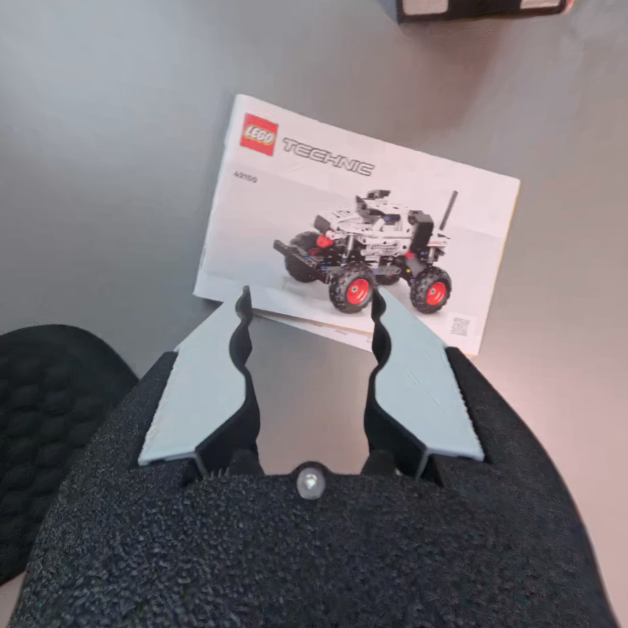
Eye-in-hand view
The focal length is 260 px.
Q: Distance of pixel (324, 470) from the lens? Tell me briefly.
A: Pixel (324, 470) has a depth from the camera of 2.2 inches.
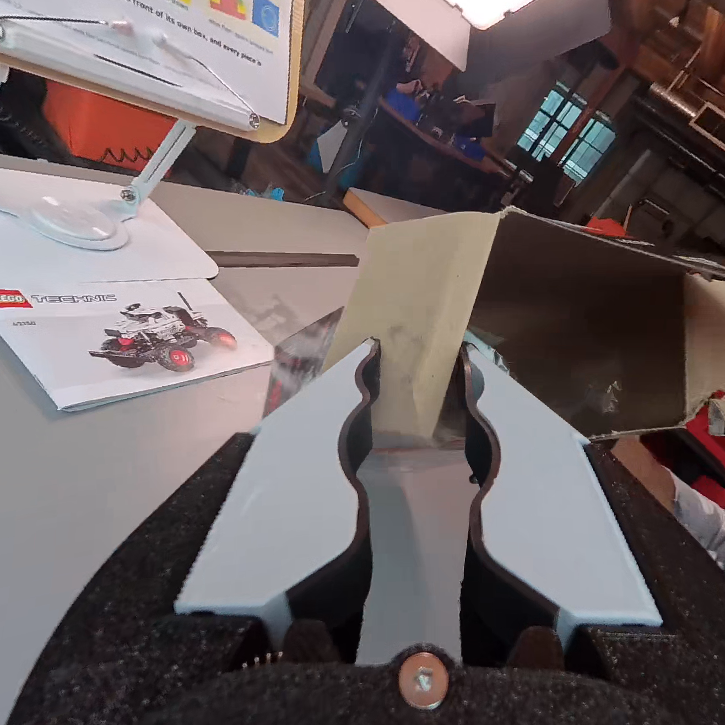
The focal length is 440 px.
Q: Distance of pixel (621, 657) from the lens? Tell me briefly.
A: Pixel (621, 657) has a depth from the camera of 2.0 inches.
